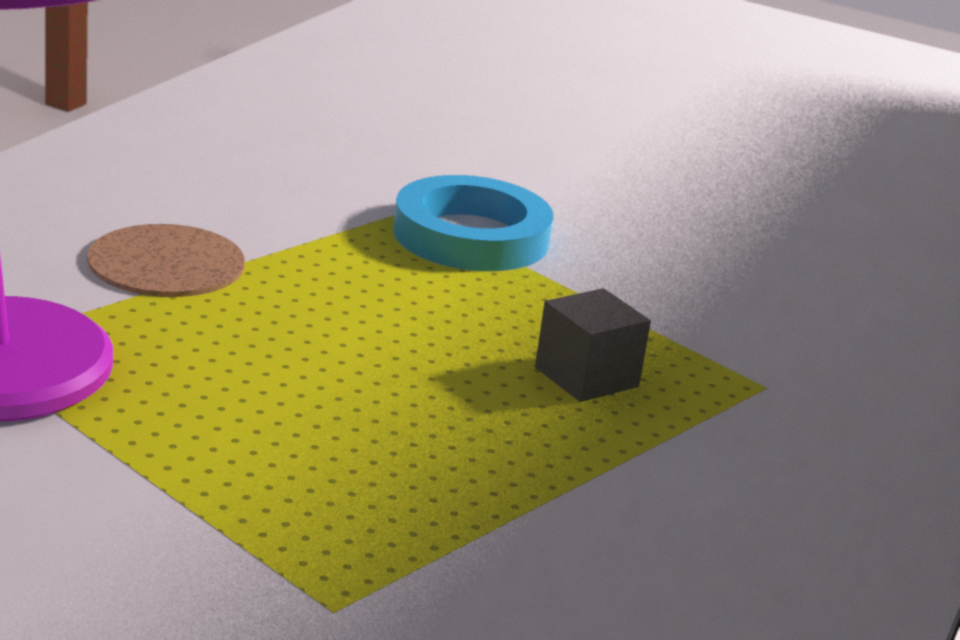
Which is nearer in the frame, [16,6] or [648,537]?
[16,6]

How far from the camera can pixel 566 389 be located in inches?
41.89

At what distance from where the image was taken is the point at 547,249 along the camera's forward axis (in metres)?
1.241

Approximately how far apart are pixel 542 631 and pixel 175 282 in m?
0.402

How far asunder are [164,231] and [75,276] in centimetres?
8.7

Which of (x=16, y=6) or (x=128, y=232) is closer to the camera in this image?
(x=16, y=6)

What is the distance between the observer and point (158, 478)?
92.8 centimetres

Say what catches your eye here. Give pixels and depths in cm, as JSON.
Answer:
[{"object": "cube", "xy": [592, 344], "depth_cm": 103.8}]

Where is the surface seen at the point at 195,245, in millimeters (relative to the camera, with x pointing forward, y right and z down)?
(1178, -195, -51)

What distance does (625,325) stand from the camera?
1.049 metres

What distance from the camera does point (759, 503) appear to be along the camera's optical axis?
977 millimetres

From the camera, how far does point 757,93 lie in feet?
5.298

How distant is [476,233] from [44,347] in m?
0.329

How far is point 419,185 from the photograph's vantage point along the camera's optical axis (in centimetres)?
126.4

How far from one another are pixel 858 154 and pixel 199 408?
0.731 meters

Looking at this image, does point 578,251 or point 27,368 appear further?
point 578,251

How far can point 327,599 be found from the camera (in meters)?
0.851

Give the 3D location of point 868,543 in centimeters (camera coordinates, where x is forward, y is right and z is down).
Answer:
(95.3, 21.5, 12.4)
